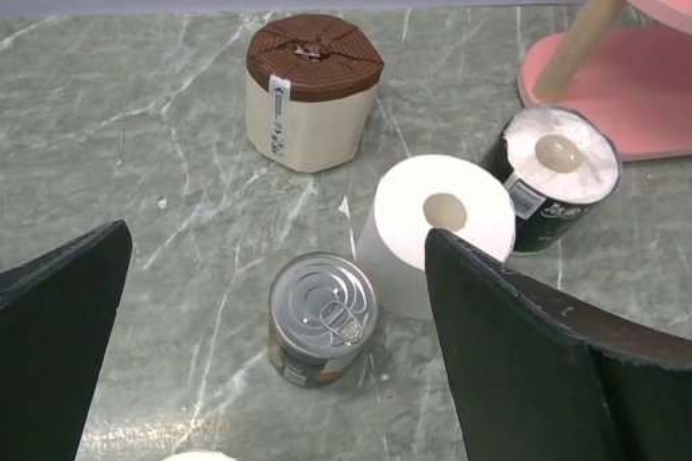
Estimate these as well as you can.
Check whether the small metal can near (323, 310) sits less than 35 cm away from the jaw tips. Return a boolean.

True

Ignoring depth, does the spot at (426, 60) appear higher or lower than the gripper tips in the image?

The spot at (426, 60) is higher in the image.

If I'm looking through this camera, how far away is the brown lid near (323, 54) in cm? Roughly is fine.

The brown lid near (323, 54) sits about 47 cm away.

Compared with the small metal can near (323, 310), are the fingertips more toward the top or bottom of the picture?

The fingertips are nearer the top of the picture than the small metal can near (323, 310).

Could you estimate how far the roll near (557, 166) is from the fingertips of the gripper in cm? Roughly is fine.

36 cm away.

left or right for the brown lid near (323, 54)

Confirmed: right.

